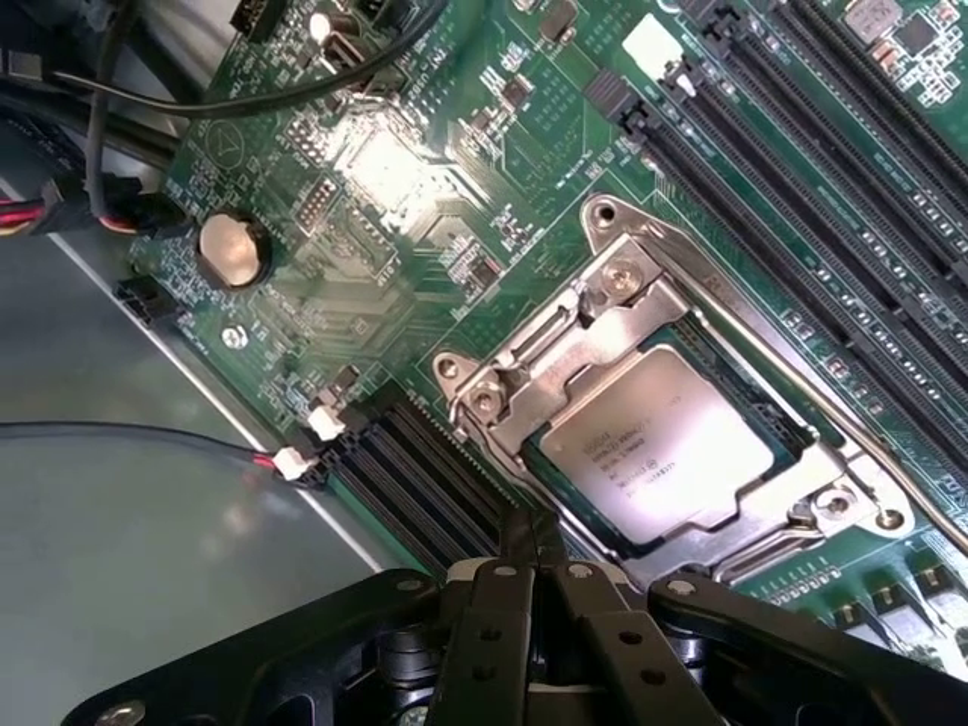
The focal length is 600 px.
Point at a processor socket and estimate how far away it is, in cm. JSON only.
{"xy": [657, 449], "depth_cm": 14.1}
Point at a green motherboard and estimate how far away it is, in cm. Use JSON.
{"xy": [418, 204], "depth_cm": 14.9}
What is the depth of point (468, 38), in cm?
13.1
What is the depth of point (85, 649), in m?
0.125
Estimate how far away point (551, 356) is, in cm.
14.4
